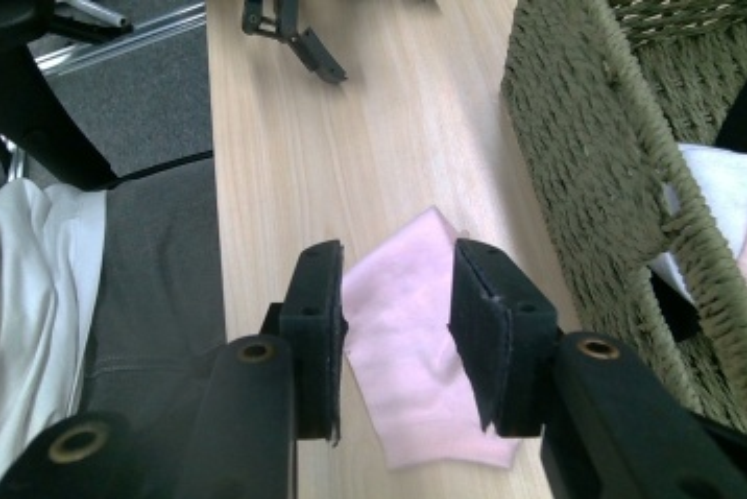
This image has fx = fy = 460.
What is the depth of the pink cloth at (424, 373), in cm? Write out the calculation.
Actual size ≈ 12.0 cm
Endpoints: (385, 242), (449, 458)
Apparent size = sqrt((449 - 385)^2 + (458 - 242)^2) = 225 px
Distance = focal length * actual size / apparent size = 460 * 12.0 / 225 = 24.5 cm
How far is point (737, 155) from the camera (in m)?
0.208
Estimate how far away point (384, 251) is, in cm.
26.6
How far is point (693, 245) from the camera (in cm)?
13.0
